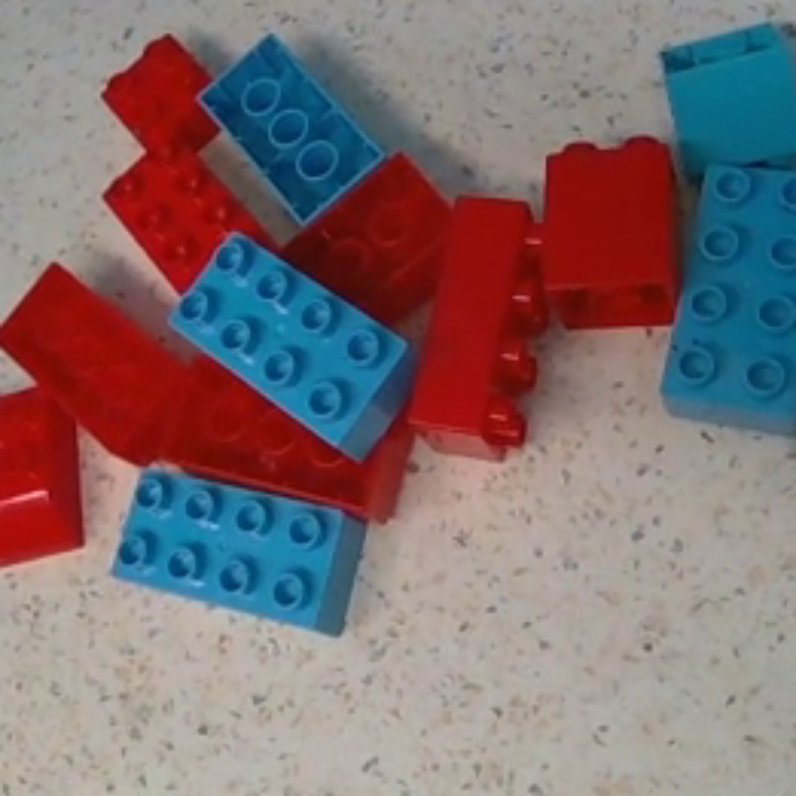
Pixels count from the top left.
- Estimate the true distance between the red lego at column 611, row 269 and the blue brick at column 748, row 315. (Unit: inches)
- About 1.4 inches.
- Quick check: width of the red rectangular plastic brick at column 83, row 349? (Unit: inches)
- About 1.3 inches.
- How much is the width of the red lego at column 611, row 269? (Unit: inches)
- About 1.3 inches.
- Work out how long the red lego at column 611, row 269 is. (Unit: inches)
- About 1.9 inches.
